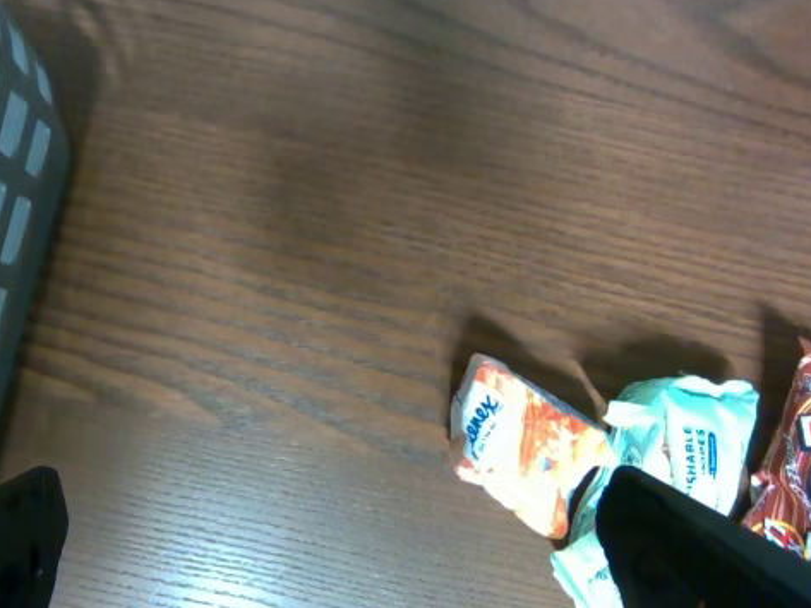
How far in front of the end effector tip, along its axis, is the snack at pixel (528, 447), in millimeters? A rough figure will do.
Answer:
about 101 mm
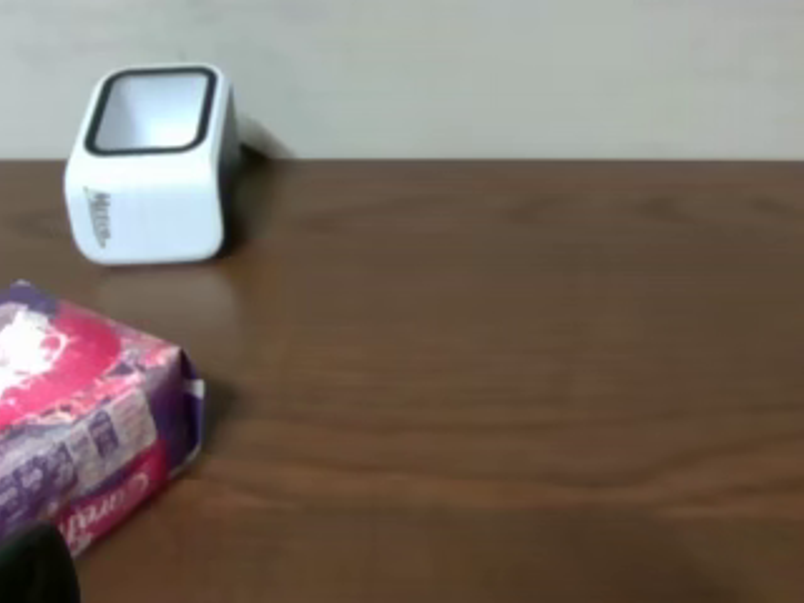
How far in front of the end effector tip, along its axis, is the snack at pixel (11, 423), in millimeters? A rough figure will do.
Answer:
about 163 mm
